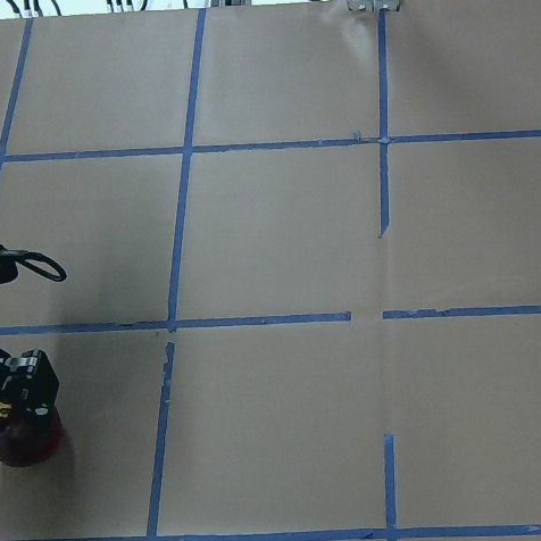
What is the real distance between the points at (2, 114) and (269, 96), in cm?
35.1
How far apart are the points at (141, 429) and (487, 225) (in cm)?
45.0
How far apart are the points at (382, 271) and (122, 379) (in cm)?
31.3
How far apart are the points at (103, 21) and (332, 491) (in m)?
0.73
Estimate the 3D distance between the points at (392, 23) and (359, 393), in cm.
51.5
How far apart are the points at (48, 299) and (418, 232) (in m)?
0.43
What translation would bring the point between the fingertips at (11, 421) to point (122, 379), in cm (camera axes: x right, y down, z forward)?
8.6, -3.7, 7.7
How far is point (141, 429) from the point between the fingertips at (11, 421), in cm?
12.6
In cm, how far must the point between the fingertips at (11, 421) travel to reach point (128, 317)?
17.3
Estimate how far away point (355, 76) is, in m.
1.03
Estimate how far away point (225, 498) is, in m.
0.81
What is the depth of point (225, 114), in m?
1.01
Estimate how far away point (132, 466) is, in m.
0.83
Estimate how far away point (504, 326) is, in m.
0.87
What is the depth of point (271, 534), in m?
0.79
